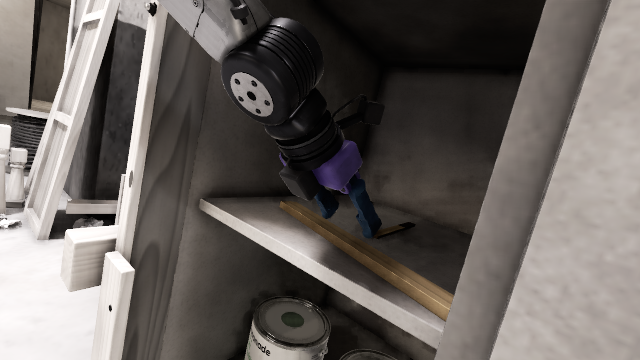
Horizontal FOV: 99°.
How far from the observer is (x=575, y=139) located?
12.0cm

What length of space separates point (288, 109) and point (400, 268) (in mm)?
212

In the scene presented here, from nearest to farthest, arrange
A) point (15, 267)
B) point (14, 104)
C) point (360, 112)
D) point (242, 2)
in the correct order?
point (242, 2) < point (360, 112) < point (15, 267) < point (14, 104)

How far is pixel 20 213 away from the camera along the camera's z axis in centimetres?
118.8

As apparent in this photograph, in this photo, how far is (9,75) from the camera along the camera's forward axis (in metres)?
3.737

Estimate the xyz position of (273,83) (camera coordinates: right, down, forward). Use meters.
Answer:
(-0.034, -0.072, 0.205)

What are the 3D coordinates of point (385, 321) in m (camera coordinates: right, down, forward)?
(0.184, 0.398, 0.776)

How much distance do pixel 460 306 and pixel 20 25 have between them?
5950 millimetres

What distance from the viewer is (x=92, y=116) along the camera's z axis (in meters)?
1.304

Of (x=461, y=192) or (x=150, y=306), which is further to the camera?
(x=461, y=192)

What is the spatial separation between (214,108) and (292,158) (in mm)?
218

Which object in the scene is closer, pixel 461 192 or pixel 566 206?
pixel 566 206

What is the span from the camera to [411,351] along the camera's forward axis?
73.2cm

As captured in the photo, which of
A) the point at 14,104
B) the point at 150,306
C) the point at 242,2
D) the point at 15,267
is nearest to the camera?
the point at 242,2

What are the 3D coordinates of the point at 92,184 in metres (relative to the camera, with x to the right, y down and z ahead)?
(-1.049, 0.021, 1.272)

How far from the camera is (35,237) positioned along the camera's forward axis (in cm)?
103.4

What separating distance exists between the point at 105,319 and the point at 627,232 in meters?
0.495

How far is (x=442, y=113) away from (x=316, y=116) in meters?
0.558

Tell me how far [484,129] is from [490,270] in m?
0.589

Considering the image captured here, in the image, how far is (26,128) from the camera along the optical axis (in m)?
1.619

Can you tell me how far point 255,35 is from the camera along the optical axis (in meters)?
0.220

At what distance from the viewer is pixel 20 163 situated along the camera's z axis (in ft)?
4.228

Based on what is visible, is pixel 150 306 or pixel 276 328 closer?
pixel 150 306
